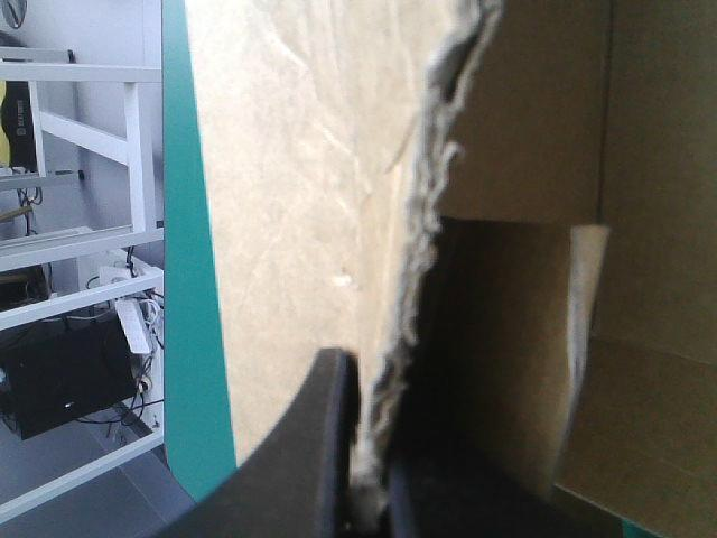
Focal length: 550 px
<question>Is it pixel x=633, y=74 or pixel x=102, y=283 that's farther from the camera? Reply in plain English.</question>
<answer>Pixel x=102, y=283 is the more distant one.</answer>
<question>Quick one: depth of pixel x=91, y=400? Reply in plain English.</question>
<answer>Depth: 2.69 m.</answer>
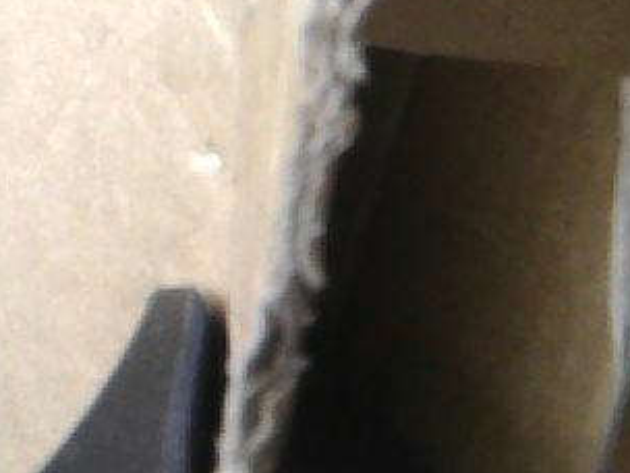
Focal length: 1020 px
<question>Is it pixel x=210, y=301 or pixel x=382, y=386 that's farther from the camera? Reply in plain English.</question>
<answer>Pixel x=382, y=386 is the more distant one.</answer>
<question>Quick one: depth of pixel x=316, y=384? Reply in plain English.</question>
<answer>Depth: 0.09 m.</answer>
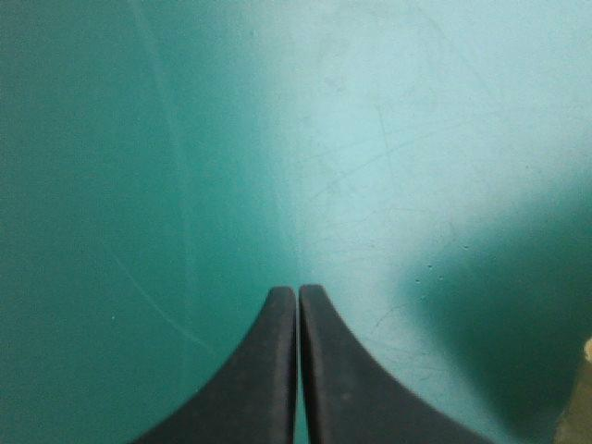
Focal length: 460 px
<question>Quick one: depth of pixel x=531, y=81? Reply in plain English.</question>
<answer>Depth: 0.35 m.</answer>
